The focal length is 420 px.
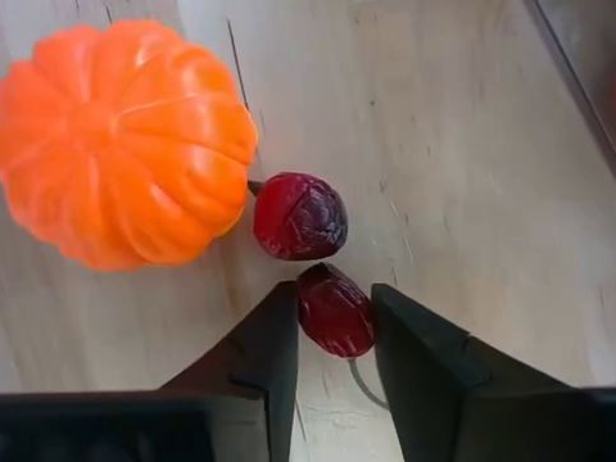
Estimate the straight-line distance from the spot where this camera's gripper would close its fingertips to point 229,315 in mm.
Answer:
31

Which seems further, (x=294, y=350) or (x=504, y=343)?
(x=504, y=343)

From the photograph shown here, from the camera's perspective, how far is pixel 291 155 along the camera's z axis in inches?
4.36

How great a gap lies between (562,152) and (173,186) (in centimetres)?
10.6

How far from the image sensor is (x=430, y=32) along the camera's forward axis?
114mm

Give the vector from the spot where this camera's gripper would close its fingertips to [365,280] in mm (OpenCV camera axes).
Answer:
(6, -5, 4)

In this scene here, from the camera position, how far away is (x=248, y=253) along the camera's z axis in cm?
11.0

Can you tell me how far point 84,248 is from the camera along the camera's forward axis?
7.7cm

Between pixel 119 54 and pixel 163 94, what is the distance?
11 mm

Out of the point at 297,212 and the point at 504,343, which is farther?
the point at 504,343

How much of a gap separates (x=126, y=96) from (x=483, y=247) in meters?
0.10

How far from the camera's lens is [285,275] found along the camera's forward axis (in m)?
0.11

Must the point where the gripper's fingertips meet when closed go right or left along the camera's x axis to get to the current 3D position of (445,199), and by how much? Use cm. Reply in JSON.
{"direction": "right", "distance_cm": 2.8}

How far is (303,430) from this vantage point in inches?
4.42

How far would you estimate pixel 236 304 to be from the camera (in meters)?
0.11

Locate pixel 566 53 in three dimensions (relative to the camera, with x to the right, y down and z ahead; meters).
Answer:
(0.073, -0.050, 0.117)

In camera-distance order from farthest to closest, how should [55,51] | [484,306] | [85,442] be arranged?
[484,306] → [55,51] → [85,442]

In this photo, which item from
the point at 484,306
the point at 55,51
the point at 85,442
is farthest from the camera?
the point at 484,306

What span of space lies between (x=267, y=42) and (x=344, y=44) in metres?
0.02

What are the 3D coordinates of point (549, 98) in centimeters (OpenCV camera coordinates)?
(6.8, -3.7, 11.7)

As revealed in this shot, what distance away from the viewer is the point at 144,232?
7.7cm

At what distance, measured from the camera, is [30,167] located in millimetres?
72

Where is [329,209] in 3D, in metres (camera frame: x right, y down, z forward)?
(0.005, -0.005, 0.095)

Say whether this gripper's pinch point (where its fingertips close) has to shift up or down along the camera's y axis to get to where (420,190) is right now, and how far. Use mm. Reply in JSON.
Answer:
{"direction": "up", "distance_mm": 29}

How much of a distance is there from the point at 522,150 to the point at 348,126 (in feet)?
0.16

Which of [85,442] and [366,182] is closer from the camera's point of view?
[85,442]

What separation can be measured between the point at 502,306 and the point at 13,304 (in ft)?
0.42
